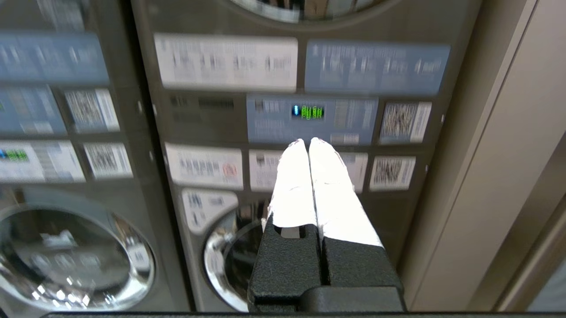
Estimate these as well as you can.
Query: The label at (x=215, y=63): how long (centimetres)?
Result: About 28.1 centimetres
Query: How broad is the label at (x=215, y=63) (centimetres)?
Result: About 10.3 centimetres
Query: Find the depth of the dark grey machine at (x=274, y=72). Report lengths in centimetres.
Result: About 58.0 centimetres
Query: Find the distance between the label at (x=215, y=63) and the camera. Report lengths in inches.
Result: About 22.7 inches
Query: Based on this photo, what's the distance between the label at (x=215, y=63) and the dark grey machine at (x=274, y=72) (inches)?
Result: About 4.7 inches
